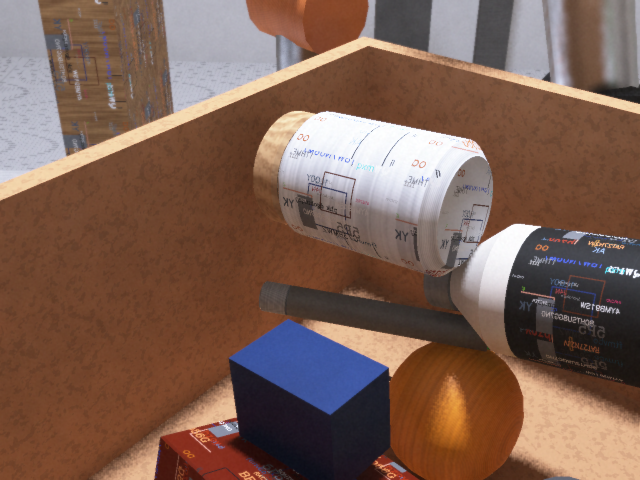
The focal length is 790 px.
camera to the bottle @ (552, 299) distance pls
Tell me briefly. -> I'd say 12.4 inches.
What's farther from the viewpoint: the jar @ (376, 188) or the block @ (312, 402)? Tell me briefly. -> It would be the jar.
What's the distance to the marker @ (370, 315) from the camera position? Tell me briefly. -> The camera is 15.1 inches from the marker @ (370, 315).
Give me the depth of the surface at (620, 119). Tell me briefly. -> Estimated at 15.4 inches.
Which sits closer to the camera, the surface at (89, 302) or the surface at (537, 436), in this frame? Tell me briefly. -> the surface at (89, 302)
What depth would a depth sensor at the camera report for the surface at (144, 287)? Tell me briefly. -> I'd estimate 15.3 inches.
